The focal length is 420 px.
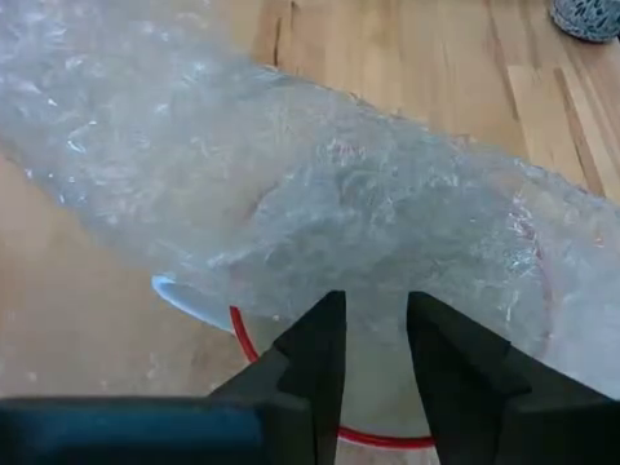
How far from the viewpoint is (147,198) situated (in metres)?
0.168

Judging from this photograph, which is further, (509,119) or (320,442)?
(509,119)

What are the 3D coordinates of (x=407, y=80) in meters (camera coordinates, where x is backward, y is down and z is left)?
(-0.306, -0.112, -0.073)

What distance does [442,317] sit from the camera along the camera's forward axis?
3.39 inches

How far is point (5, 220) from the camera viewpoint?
232mm

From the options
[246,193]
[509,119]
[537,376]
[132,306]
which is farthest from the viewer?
[509,119]

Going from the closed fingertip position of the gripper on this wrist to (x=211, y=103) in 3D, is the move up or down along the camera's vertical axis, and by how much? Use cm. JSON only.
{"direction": "up", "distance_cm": 7.7}

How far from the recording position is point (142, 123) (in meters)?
0.181

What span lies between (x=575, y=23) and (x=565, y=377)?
1.296 feet

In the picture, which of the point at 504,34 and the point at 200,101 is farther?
the point at 504,34

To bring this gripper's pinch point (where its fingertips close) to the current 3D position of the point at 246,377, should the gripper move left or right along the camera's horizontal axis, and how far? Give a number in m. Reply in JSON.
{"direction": "left", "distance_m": 0.027}

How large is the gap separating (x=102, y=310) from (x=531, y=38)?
38.1 centimetres

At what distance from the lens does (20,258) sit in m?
0.222

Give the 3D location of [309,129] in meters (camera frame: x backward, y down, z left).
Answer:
(-0.183, -0.045, 0.000)

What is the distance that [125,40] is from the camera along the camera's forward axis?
0.194 meters

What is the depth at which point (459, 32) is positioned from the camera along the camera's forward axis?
340 millimetres

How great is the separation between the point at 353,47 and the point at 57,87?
0.698ft

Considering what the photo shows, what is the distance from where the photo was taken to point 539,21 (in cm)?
35.8

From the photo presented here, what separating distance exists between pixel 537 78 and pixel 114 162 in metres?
0.312

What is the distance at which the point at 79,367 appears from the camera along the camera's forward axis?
0.198 meters

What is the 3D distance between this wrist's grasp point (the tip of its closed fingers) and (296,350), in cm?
4.2

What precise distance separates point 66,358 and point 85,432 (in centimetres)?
19.2

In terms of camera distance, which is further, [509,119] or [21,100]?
[509,119]

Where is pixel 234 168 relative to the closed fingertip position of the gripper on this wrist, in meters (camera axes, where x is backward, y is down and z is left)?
(-0.067, -0.047, 0.049)

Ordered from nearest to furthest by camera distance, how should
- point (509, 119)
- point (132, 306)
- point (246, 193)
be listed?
point (246, 193)
point (132, 306)
point (509, 119)

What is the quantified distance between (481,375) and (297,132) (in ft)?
0.461

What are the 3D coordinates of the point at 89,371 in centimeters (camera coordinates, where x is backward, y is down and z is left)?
(-19.7, 6.4, 10.1)
